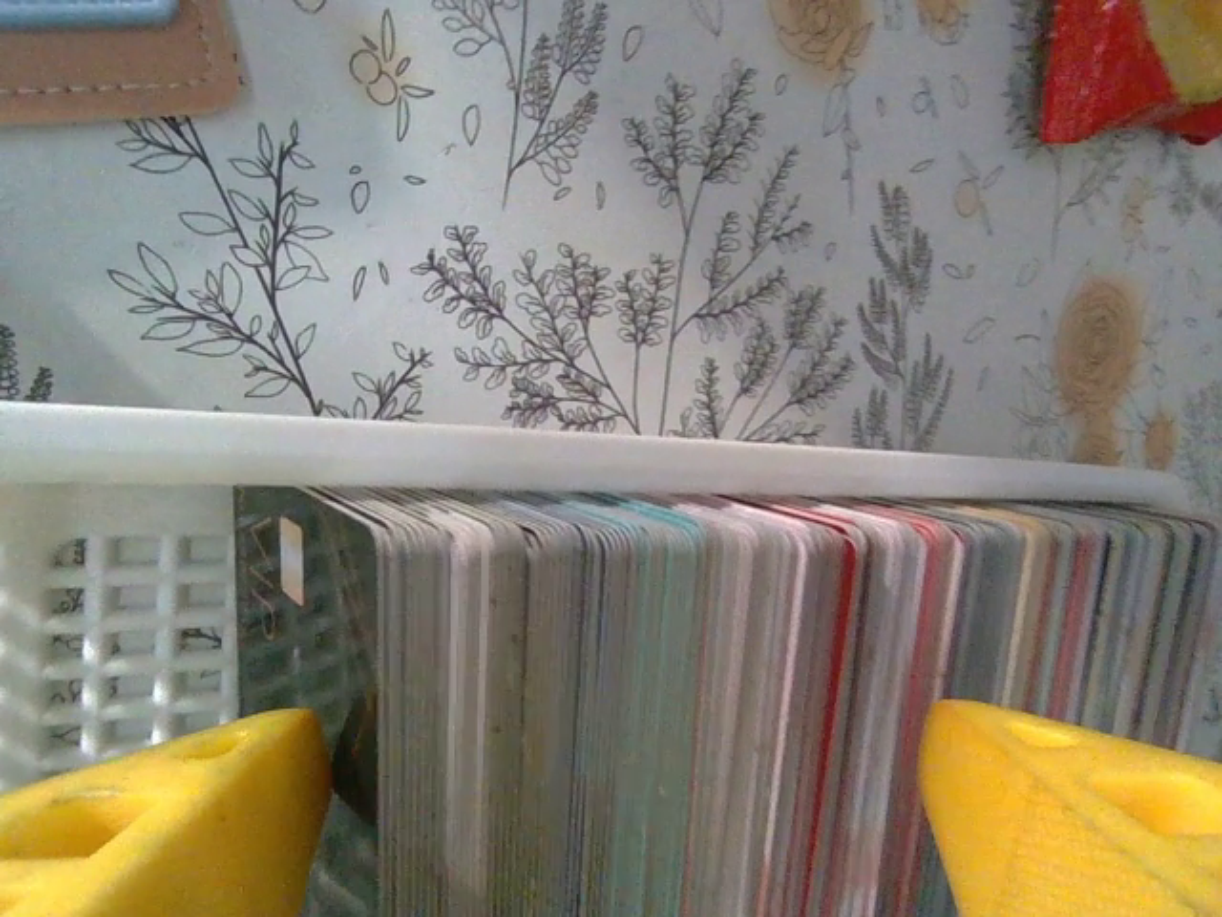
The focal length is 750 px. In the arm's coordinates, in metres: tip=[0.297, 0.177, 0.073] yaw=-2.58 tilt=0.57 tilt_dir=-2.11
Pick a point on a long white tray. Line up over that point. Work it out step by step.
Long white tray: at (575, 457)
Spot straight below the gripper: (611, 728)
Gap right in the picture ~ 0.004 m
Gap up in the picture ~ 0.033 m
Picture right, in the arm's axes = (cos(yaw), sin(yaw)) = (cos(-2.58), sin(-2.58)) = (-0.846, -0.533)
Picture up, in the arm's axes = (-sin(yaw), cos(yaw)) = (0.533, -0.846)
Move = gap right * picture right + gap up * picture up = 0.004 * (-0.846, -0.533) + 0.033 * (0.533, -0.846) = (0.014, -0.030) m
Target = tip + move = (0.297, 0.177) + (0.014, -0.030) = (0.311, 0.147) m
Length of the move = sqrt(0.014**2 + (-0.030)**2) = 0.033 m
Lined up before the move (within 0.02 m)? 0.033 >= 0.02, so no
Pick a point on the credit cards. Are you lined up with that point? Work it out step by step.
Credit cards: at (726, 690)
Spot straight below the gripper: (611, 728)
Gap right in the picture ~ 0.019 m
Gap up in the picture ~ 0.000 m
Picture right, in the arm's axes = (cos(yaw), sin(yaw)) = (cos(-2.58), sin(-2.58)) = (-0.846, -0.533)
Picture up, in the arm's axes = (-sin(yaw), cos(yaw)) = (0.533, -0.846)
Move = gap right * picture right + gap up * picture up = 0.019 * (-0.846, -0.533) + 0.000 * (0.533, -0.846) = (-0.016, -0.010) m
Target = tip + move = (0.297, 0.177) + (-0.016, -0.010) = (0.281, 0.167) m
Length of the move = sqrt((-0.016)**2 + (-0.010)**2) = 0.019 m
Lined up (within 0.02 m)? 0.019 < 0.02, so yes
